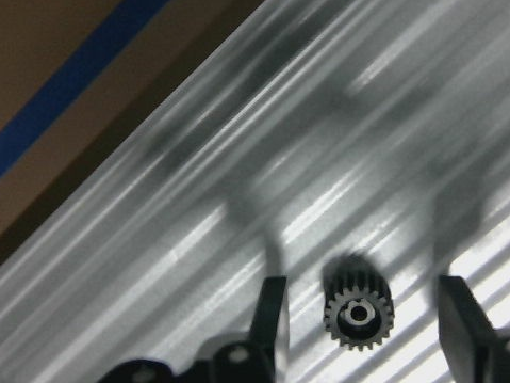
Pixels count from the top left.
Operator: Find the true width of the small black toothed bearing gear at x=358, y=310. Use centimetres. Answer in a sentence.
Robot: For the small black toothed bearing gear at x=358, y=310, the width is 2.0 cm.
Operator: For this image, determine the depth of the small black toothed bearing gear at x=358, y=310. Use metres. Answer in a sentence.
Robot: Looking through the camera, the small black toothed bearing gear at x=358, y=310 is about 0.157 m away.
